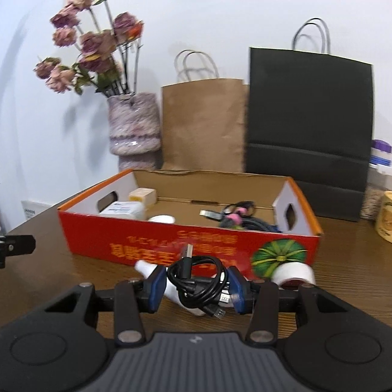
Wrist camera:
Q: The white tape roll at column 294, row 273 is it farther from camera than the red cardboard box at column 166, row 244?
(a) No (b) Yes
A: (a) No
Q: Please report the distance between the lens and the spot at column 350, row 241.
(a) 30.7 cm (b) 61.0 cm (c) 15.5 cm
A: (a) 30.7 cm
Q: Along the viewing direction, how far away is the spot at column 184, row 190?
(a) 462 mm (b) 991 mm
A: (a) 462 mm
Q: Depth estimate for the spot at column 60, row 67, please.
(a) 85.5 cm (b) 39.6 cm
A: (b) 39.6 cm
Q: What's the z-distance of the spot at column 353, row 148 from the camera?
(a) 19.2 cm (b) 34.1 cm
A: (b) 34.1 cm
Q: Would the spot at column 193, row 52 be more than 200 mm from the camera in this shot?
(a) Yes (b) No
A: (a) Yes
